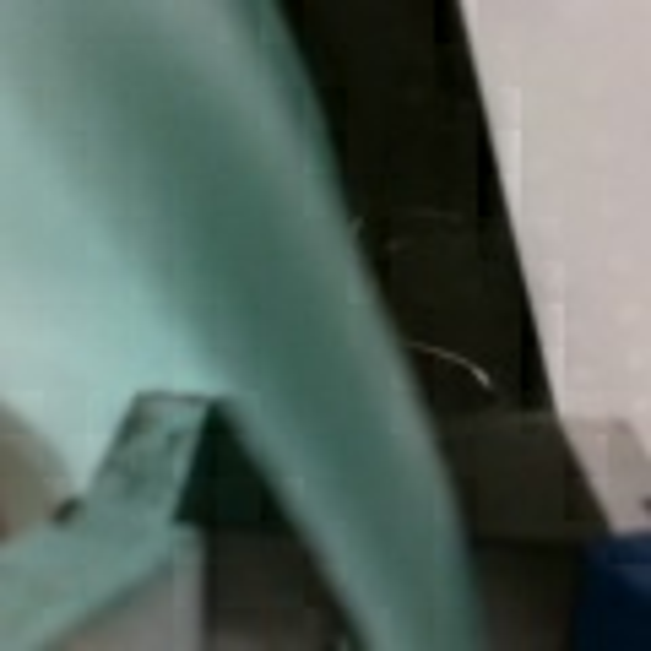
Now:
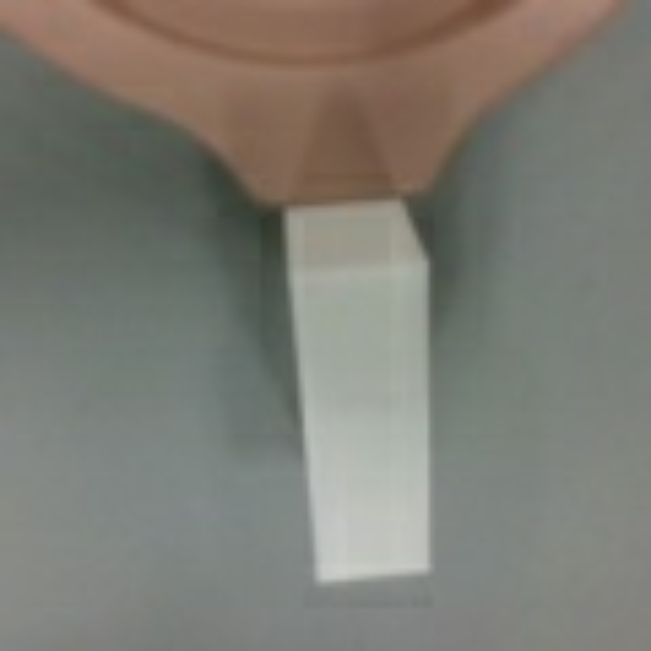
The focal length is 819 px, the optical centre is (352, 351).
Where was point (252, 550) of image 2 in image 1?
out of view
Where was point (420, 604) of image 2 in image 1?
out of view
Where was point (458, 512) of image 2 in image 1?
out of view
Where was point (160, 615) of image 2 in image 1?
out of view
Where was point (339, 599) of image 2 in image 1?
out of view
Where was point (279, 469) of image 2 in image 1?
out of view
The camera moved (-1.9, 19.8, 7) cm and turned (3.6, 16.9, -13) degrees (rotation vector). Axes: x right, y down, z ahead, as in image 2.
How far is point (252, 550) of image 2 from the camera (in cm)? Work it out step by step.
Match in image 1: out of view, so can't triangulate
Depth ≈ 18.9 cm
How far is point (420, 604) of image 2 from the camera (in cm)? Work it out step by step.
Match in image 1: out of view, so can't triangulate
Depth ≈ 20.2 cm
